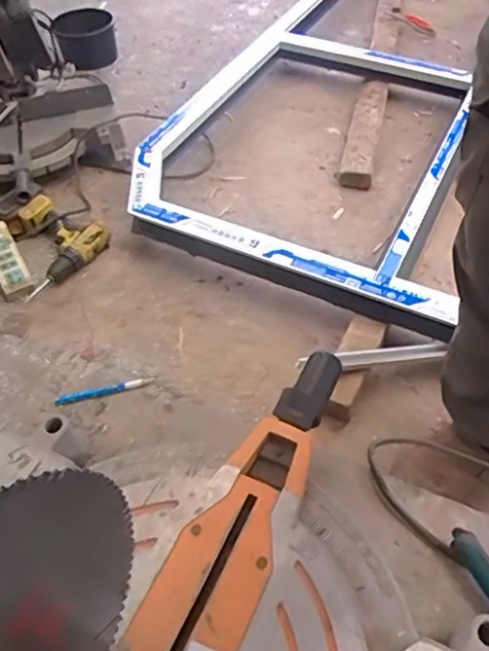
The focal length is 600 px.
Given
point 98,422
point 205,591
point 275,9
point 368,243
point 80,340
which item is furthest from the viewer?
point 275,9

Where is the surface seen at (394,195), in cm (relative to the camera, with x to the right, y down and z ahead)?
(32.4, -28.3, 124.8)

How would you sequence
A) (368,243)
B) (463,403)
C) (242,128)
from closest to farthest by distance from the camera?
(463,403) → (368,243) → (242,128)

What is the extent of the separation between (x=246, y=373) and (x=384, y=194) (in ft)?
1.73

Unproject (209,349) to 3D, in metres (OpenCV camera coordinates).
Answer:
(-0.057, 0.039, 1.035)

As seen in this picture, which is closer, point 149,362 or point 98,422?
point 98,422

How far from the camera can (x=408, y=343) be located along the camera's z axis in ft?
3.32

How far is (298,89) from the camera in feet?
4.82

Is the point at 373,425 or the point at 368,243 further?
the point at 368,243

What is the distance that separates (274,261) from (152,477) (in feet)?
1.82

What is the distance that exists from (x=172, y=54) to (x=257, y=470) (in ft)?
4.25

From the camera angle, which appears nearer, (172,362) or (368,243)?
(172,362)

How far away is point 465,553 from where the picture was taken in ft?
1.71

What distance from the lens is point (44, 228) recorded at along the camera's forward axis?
116.1 cm

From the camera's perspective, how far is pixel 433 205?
3.698 ft

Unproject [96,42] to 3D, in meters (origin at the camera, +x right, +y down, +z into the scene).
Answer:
(-0.366, -0.705, 1.442)

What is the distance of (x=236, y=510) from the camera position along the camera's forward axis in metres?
0.50

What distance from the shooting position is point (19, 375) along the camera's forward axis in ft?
3.20

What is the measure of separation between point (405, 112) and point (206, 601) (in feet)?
4.14

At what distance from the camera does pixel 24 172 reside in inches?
45.25

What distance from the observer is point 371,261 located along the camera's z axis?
115.7cm

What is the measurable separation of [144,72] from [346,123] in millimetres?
530

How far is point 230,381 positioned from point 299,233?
34.9cm
